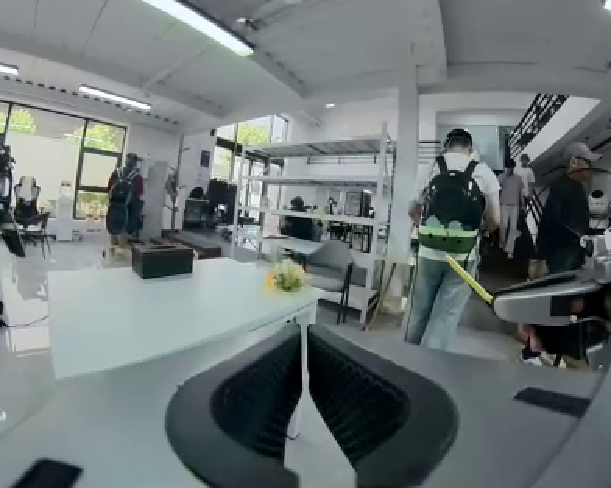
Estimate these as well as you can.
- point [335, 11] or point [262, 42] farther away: point [262, 42]
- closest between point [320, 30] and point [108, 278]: point [108, 278]
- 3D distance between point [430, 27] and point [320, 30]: 3.6 feet
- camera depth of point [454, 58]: 6.2 feet
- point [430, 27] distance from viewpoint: 4.9 feet
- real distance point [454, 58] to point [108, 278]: 11.2 feet
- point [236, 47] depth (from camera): 5.5 feet
